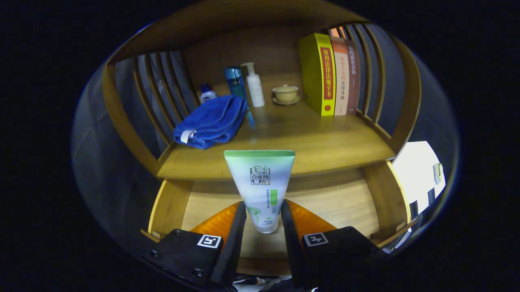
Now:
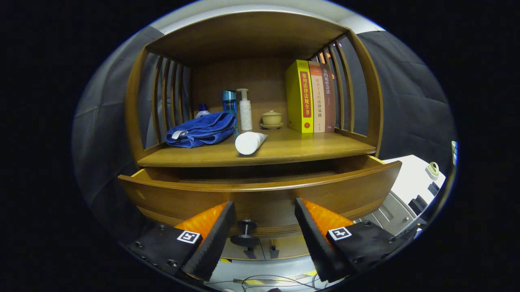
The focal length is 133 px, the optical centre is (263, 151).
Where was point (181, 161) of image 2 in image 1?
[201, 175]
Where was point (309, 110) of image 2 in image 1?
[331, 91]
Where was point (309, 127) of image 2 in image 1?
[329, 110]
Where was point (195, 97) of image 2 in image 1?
[193, 77]
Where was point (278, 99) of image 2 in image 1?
[291, 69]
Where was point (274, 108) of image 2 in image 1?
[288, 80]
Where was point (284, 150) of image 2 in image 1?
[304, 158]
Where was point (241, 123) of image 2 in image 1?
[251, 100]
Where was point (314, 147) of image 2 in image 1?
[334, 153]
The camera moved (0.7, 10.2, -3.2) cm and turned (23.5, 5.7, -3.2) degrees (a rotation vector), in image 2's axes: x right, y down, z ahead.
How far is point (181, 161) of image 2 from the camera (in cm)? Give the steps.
In image 1: (201, 175)
Lens distortion: too large to triangulate
Depth by eye ≈ 20.1 cm
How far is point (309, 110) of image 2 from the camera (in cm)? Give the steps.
In image 1: (331, 91)
Lens distortion: too large to triangulate
Depth by eye ≈ 35.2 cm
